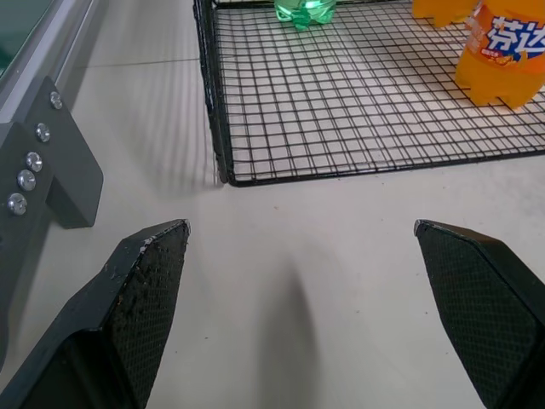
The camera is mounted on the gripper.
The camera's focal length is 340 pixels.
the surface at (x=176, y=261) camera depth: 92 millimetres
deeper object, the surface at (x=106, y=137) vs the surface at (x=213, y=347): the surface at (x=106, y=137)
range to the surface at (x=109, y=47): 301 millimetres
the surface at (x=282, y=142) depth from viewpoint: 221 millimetres
